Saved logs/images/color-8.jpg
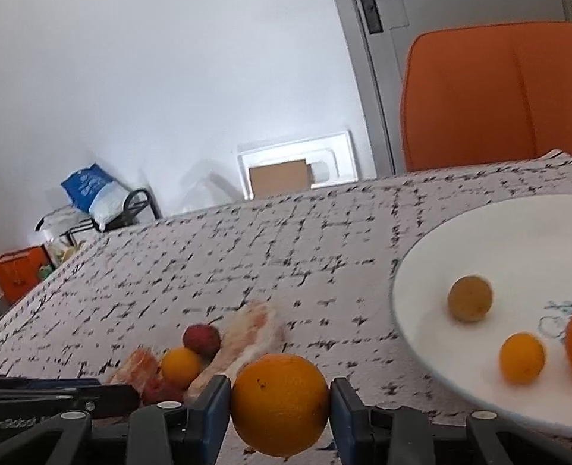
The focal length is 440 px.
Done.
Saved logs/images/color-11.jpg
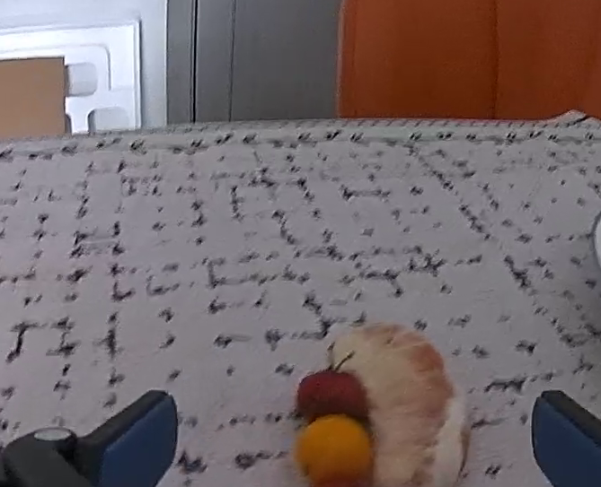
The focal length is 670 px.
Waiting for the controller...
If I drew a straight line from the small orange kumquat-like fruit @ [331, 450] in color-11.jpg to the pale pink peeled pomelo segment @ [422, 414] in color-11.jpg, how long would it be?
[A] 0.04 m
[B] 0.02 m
[A] 0.04 m
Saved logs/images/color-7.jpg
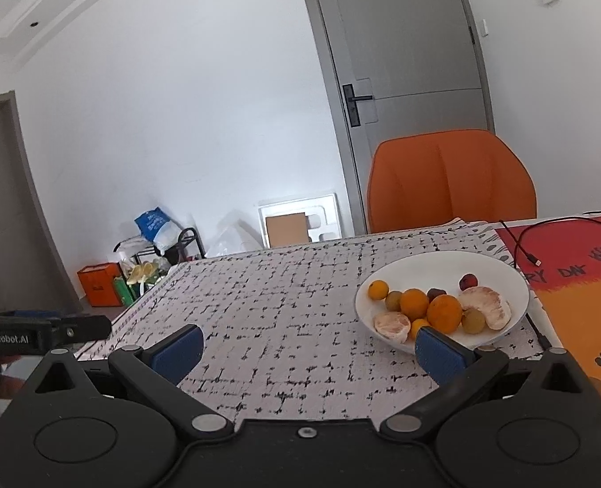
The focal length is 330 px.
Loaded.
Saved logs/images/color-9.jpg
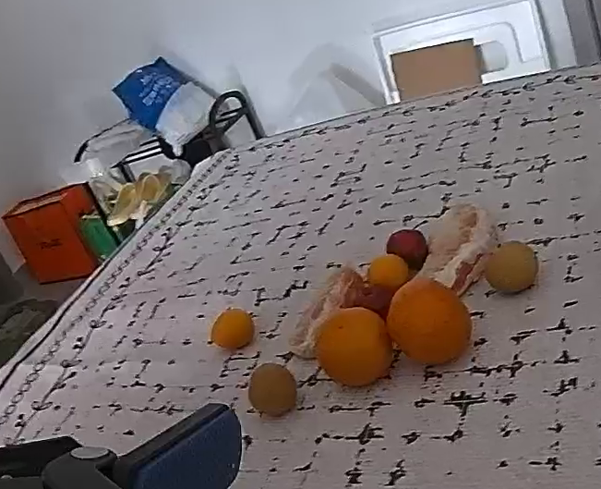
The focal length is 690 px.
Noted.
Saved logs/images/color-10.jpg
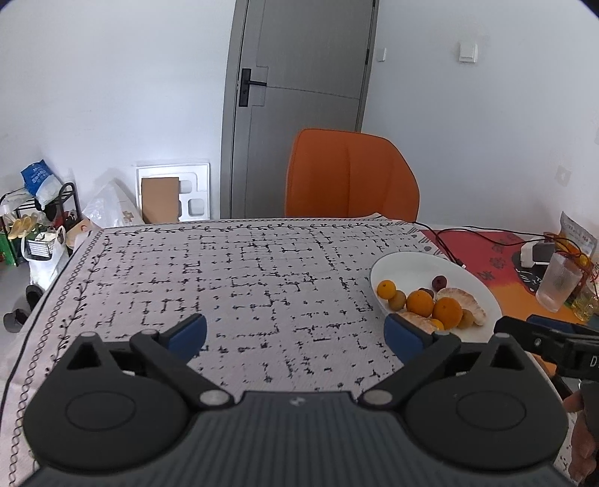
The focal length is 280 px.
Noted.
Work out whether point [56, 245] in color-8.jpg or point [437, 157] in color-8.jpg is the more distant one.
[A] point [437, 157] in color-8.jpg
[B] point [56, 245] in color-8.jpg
[B] point [56, 245] in color-8.jpg
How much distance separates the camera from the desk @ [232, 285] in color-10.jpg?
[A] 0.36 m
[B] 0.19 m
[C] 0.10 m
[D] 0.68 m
[A] 0.36 m
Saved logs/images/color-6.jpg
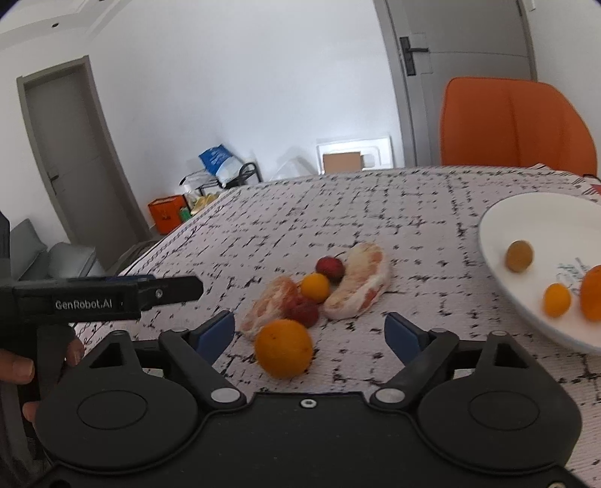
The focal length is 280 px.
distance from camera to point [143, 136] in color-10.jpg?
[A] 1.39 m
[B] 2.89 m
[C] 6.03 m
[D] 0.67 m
[A] 1.39 m
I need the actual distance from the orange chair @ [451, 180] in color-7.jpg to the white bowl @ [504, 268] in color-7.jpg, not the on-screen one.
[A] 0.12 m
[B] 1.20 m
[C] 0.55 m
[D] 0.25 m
[C] 0.55 m
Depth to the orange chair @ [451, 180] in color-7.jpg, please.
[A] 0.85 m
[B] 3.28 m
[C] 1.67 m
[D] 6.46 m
[A] 0.85 m
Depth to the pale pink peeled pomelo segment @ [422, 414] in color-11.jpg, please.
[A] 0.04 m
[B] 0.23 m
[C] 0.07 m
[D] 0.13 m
[B] 0.23 m
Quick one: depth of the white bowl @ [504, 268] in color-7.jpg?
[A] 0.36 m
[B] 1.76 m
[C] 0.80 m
[A] 0.36 m
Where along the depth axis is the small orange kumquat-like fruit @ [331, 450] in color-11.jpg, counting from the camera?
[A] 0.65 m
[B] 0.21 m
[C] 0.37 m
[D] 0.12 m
[B] 0.21 m
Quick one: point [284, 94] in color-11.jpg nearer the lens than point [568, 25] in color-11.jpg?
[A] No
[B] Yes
[A] No
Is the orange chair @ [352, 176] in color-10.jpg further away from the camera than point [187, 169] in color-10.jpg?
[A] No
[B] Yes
[A] No
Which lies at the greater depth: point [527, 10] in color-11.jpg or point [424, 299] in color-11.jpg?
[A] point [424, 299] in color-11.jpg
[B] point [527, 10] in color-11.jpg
[B] point [527, 10] in color-11.jpg
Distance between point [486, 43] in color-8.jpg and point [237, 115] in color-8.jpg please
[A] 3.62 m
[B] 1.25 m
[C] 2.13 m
[B] 1.25 m
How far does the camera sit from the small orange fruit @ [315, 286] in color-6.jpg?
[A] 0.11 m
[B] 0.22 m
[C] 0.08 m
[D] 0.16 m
[B] 0.22 m
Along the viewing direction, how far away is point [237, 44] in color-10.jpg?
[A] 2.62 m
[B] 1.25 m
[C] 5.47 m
[B] 1.25 m
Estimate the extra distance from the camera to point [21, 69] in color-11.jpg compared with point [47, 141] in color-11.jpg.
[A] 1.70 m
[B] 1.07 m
[B] 1.07 m
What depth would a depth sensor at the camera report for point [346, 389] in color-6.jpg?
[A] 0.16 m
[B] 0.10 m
[A] 0.16 m
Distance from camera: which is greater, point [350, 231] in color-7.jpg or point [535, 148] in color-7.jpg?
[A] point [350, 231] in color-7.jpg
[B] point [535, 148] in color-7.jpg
[A] point [350, 231] in color-7.jpg
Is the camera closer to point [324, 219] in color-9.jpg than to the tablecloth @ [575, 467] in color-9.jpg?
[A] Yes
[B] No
[B] No
